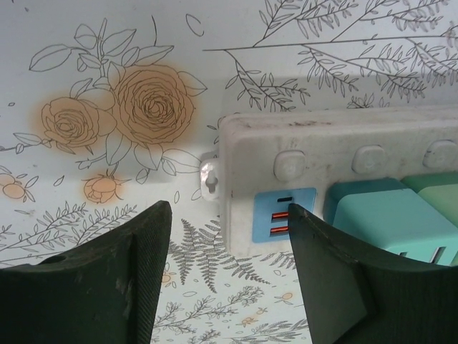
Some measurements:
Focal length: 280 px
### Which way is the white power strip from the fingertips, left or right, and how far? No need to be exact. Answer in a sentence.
Seen from the wrist camera, the white power strip is offset from the fingertips by 4 cm right.

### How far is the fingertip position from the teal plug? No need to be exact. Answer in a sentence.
Distance from the claw tips to the teal plug is estimated at 9 cm.

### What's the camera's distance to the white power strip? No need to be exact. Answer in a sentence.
Seen from the camera, the white power strip lies at a depth of 14 cm.

